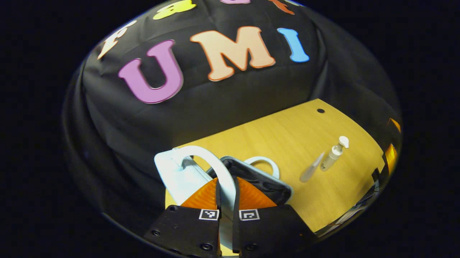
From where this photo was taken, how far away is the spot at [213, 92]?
Looks like 0.639 m.

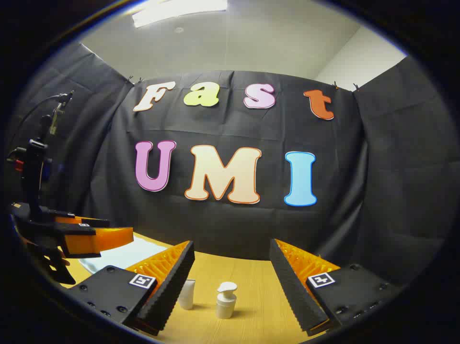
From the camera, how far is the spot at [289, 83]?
0.906 m.

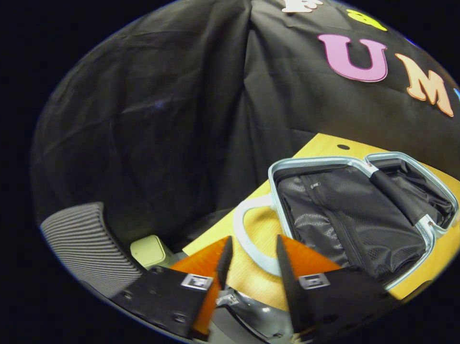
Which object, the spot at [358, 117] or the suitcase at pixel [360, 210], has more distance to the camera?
The spot at [358, 117] is farther.

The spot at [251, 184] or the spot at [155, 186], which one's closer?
Pretty sure it's the spot at [155, 186].

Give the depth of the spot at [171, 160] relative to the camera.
0.590 m, roughly.

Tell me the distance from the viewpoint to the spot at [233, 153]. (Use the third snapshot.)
0.836 m.

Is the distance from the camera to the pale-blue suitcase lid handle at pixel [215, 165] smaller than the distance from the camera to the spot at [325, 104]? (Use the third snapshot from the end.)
yes

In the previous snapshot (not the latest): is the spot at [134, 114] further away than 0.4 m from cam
yes

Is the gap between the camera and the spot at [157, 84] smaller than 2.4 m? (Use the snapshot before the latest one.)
yes

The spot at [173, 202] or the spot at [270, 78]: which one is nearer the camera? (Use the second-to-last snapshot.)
The spot at [173, 202], it seems.

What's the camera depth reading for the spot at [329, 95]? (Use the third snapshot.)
Looks like 0.504 m.

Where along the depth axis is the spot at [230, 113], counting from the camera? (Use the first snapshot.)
That's 0.744 m.

